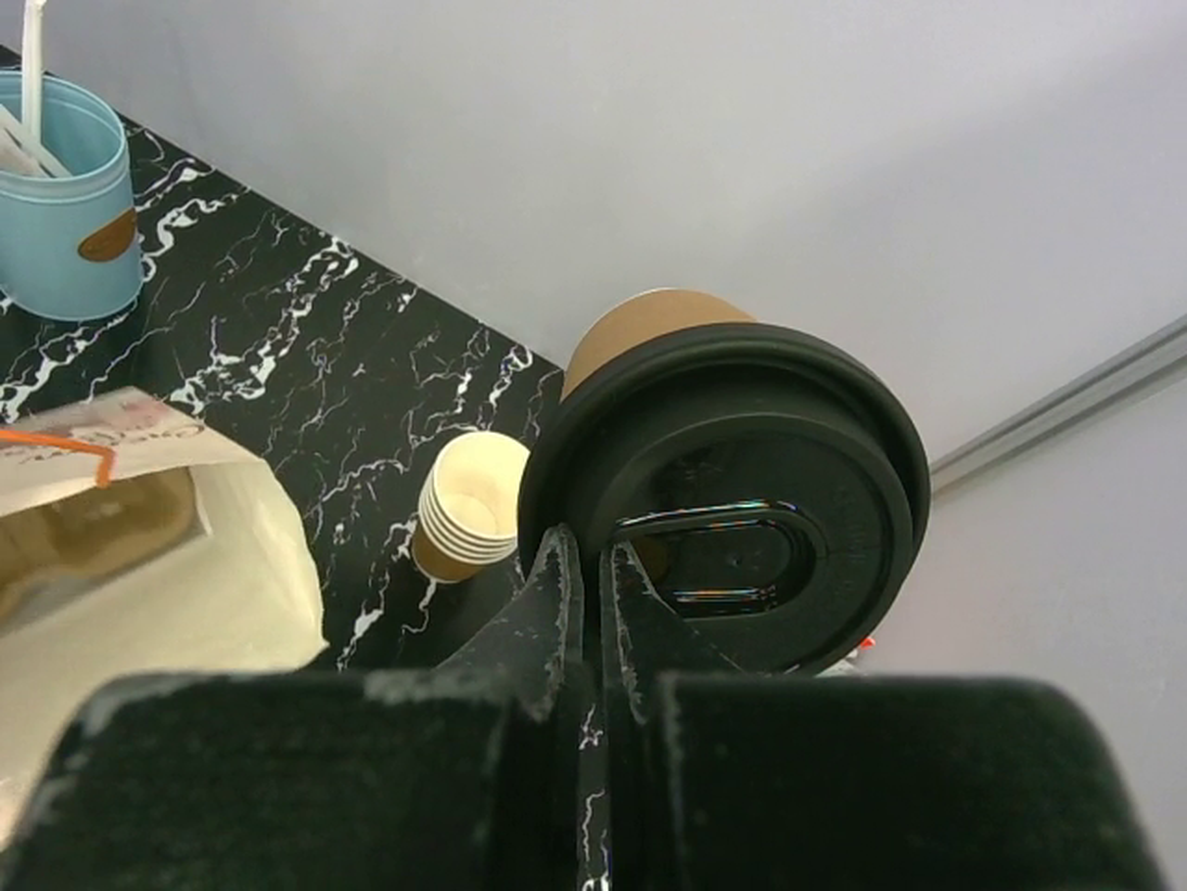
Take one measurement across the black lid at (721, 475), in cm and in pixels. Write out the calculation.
Physical span ≈ 7.7 cm
Edge pixels: (563, 403), (912, 563)
Apparent span = √((912 − 563)² + (563 − 403)²) = 384 px
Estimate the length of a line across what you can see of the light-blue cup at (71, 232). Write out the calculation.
Physical span ≈ 18.2 cm
Edge pixels: (71, 84), (71, 320)
Apparent span = 320 − 84 = 236 px
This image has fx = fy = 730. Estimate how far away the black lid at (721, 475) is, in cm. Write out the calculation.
Depth = focal length × physical span ÷ apparent span = 730 × 7.7 ÷ 384 = 14.6 cm
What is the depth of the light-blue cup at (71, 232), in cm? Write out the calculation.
Depth = focal length × physical span ÷ apparent span = 730 × 18.2 ÷ 236 = 56.3 cm
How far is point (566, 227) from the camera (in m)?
0.663
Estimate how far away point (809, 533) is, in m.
0.142
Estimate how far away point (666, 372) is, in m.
0.138
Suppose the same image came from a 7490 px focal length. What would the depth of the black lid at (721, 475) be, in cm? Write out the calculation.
Depth = focal length × physical span ÷ apparent span = 7490 × 7.7 ÷ 384 = 150.2 cm
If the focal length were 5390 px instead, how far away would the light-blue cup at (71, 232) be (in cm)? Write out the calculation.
Depth = focal length × physical span ÷ apparent span = 5390 × 18.2 ÷ 236 = 415.7 cm
